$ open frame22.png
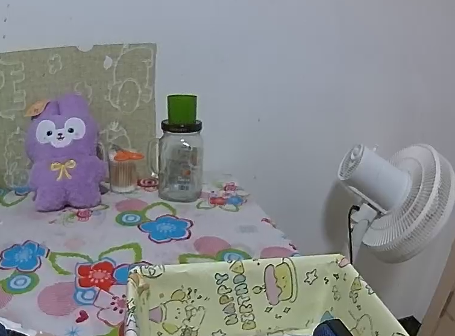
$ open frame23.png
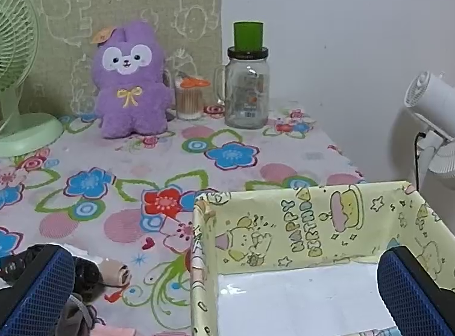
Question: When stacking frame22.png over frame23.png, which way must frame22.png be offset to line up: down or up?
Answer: Up

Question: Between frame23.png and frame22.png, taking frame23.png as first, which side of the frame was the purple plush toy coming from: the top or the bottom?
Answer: The top

